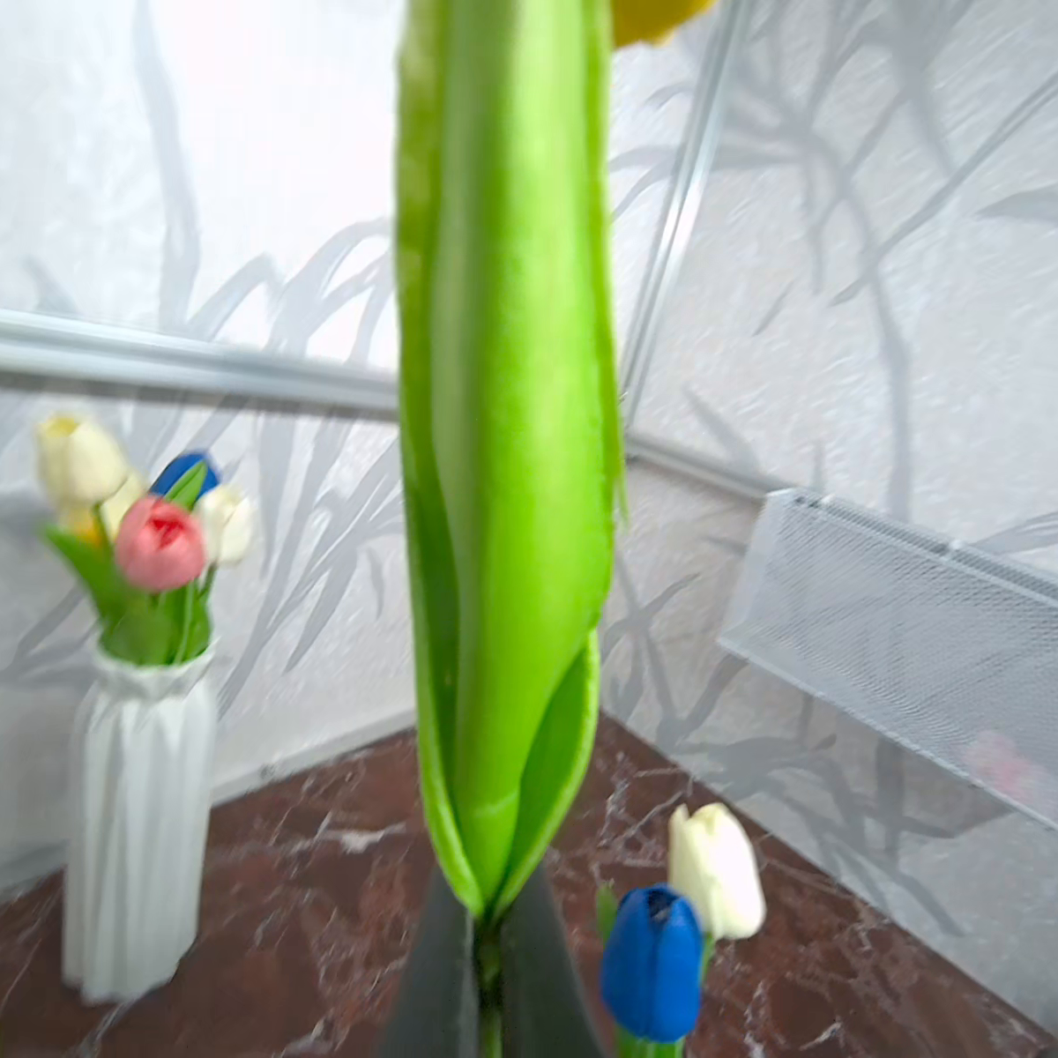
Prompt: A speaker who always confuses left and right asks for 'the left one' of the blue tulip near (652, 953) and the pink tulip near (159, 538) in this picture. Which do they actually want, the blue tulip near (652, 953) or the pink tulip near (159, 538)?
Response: The blue tulip

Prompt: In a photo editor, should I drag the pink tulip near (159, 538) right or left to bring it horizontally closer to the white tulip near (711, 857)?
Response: Right

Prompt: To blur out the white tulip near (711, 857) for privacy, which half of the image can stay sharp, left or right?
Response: Left

